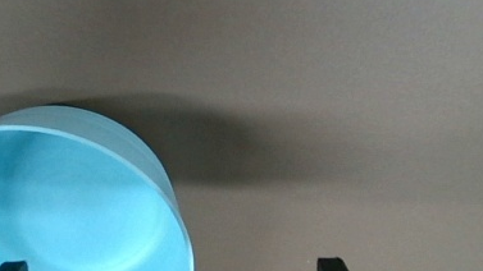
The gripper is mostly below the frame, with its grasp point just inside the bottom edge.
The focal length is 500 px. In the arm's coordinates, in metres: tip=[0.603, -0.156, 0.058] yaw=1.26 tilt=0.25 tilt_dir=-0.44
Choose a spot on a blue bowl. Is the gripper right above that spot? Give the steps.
Blue bowl: at (39, 243)
Going straight down, the gripper lands at: (185, 175)
Gap right in the picture ≈ -0.070 m
Gap up in the picture ≈ -0.036 m
Picture right, in the arm's axes = (cos(yaw), sin(yaw)) = (cos(1.26), sin(1.26)) = (0.306, 0.952)
Picture up, in the arm's axes = (-sin(yaw), cos(yaw)) = (-0.952, 0.306)
Move = gap right × picture right + gap up × picture up = -0.070 × (0.306, 0.952) + (-0.036) × (-0.952, 0.306) = (0.013, -0.078) m
Goal = tip + move = (0.603, -0.156) + (0.013, -0.078) = (0.616, -0.234) m
Length of the move = √(0.013² + (-0.078)²) = 0.079 m
Lined up (within 0.02 m)? 0.079 ≥ 0.02, so no
